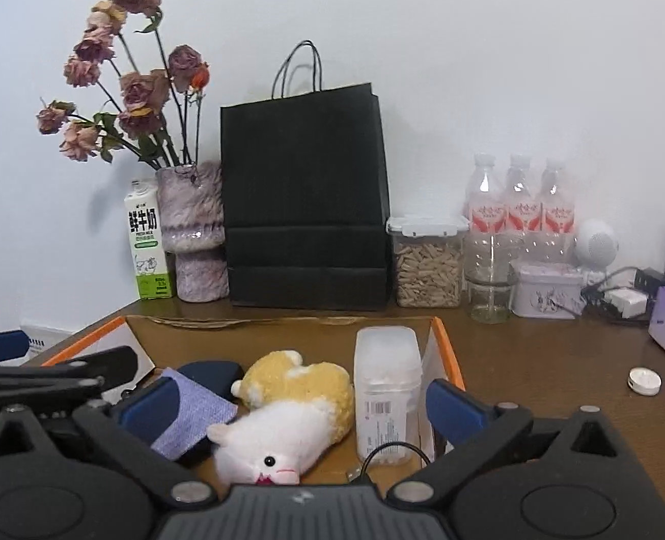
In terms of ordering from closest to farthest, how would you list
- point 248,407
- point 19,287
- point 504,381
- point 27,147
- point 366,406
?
point 366,406 → point 248,407 → point 504,381 → point 27,147 → point 19,287

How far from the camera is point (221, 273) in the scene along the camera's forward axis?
2.151 ft

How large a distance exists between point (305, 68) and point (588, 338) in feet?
2.03

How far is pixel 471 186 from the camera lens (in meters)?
0.57

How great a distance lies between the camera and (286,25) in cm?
59.4

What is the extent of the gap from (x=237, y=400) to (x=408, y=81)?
21.76 inches

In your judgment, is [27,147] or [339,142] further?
[27,147]

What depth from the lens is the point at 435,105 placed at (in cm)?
57.8

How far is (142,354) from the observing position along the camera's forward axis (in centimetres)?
38.0

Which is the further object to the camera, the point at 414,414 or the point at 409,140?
the point at 409,140

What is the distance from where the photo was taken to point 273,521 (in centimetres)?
4.7

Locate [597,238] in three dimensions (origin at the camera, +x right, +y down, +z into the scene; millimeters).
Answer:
(430, -57, 504)

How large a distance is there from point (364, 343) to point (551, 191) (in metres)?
0.47

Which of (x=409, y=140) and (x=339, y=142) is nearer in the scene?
(x=339, y=142)

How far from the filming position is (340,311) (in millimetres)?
572

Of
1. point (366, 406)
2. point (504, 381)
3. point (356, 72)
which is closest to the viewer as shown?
point (366, 406)

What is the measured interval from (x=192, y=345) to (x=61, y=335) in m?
0.91

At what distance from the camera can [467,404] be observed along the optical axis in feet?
0.34

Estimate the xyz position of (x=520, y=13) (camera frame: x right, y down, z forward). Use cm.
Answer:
(33.8, -45.2, 49.0)

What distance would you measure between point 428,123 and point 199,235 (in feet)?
1.41

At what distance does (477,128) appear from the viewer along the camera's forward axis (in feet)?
1.87

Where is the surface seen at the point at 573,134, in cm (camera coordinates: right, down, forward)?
(41.8, -23.7, 52.7)

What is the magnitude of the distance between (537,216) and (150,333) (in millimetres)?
572
